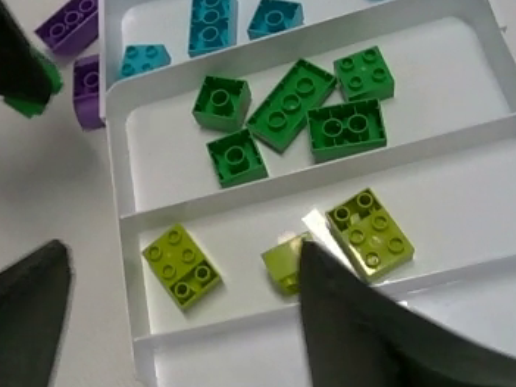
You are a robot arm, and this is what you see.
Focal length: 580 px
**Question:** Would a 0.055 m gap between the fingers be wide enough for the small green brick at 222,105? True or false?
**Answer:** true

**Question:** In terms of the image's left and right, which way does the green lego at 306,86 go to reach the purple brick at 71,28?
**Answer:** left

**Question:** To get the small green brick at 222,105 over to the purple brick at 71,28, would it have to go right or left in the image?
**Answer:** left

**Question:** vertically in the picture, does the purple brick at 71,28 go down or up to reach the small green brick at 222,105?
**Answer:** down

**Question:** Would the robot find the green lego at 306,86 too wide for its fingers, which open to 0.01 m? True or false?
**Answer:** true

